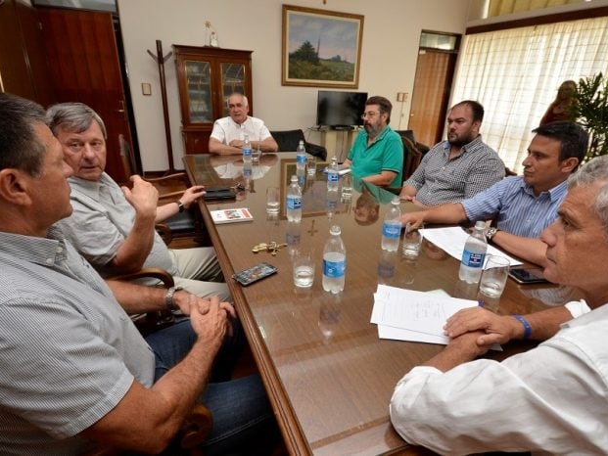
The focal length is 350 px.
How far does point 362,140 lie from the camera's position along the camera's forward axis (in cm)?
317

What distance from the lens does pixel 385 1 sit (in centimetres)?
502

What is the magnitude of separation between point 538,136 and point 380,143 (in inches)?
57.0

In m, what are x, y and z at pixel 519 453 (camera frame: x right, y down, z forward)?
(0.52, 0.55, 0.80)

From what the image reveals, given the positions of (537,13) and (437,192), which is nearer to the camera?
(437,192)

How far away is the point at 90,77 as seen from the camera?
13.8ft

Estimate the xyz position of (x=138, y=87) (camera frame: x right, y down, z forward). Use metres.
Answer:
(-2.09, -1.79, 4.58)

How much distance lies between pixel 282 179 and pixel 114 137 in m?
3.10

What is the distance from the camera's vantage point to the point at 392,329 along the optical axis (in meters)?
0.90

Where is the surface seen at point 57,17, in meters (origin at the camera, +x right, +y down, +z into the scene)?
(-2.63, -2.27, 3.92)

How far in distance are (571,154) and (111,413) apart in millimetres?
1921

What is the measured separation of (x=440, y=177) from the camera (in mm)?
2355

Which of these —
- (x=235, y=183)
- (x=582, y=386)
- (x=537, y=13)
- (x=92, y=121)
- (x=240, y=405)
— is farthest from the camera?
(x=537, y=13)

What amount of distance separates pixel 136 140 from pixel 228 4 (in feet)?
7.03

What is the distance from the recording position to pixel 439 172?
7.80 ft

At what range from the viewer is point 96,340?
2.41 ft

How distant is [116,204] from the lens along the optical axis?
165 cm

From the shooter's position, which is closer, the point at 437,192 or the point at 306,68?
the point at 437,192

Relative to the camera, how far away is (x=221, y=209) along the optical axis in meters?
1.78

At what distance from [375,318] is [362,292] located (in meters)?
0.14

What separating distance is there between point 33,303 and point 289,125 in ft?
16.2

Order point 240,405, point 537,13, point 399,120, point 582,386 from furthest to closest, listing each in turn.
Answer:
point 399,120, point 537,13, point 240,405, point 582,386

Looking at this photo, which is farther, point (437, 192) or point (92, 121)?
point (437, 192)
